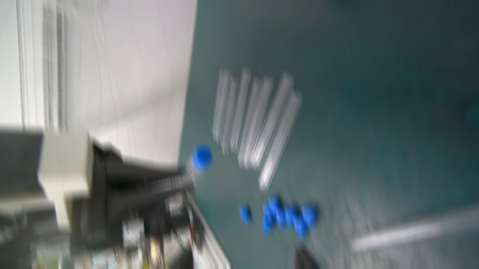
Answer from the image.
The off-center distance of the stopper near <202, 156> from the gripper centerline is 33 millimetres to the left.
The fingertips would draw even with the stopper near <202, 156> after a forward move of 72 millimetres.
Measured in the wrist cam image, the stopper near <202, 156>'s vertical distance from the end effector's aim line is 19 millimetres up.
